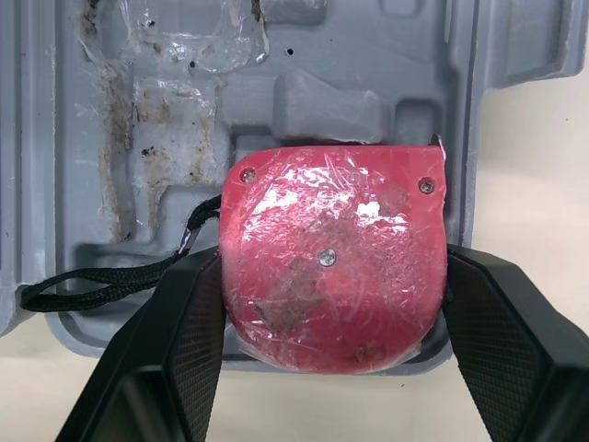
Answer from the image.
Operator: How far into the scene is the spot at 338,271, counting from the camera in cm? Answer in a sentence.
Robot: The distance from the camera to the spot at 338,271 is 8.6 centimetres.
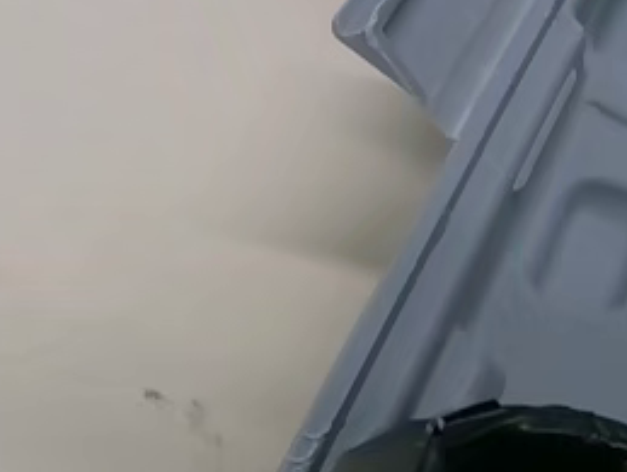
Operator: How far into the scene is the spot at 497,139, counting from the camera in cm? Answer in a sentence.
Robot: The distance from the camera to the spot at 497,139 is 13.0 centimetres.
